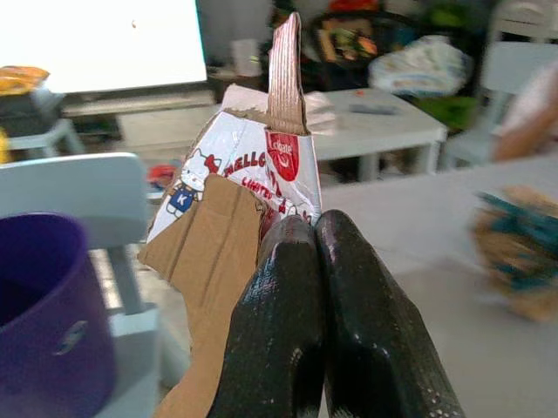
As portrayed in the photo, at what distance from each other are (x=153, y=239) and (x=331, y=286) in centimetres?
12.7

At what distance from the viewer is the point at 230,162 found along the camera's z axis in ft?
0.528

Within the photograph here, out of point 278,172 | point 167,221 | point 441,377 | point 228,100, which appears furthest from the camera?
point 228,100

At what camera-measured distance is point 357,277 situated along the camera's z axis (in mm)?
66

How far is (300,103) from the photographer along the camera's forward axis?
5.04 inches

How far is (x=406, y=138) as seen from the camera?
1.055 meters

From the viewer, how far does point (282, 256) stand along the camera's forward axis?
69 millimetres

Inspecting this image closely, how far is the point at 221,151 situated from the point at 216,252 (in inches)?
1.89

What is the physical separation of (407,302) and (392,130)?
109.4 cm

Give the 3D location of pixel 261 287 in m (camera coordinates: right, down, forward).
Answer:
(-0.003, 0.015, 0.064)

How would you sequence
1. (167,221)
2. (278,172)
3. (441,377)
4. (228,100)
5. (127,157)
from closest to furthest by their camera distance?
1. (441,377)
2. (278,172)
3. (167,221)
4. (228,100)
5. (127,157)

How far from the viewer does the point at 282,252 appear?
0.230ft

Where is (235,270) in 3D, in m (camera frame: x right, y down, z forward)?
(-0.017, 0.027, 0.140)

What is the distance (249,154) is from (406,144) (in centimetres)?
100.7

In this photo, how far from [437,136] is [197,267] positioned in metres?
1.080

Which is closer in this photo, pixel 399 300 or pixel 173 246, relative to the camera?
pixel 399 300

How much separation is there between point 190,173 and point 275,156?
5.2 centimetres

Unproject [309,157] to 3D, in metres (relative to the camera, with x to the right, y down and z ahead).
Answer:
(0.011, -0.016, 0.126)

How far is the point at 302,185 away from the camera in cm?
12.7

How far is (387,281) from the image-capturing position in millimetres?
67

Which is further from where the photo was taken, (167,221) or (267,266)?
(167,221)

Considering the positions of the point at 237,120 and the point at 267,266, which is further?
the point at 237,120

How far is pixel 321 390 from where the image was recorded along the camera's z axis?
0.063 m
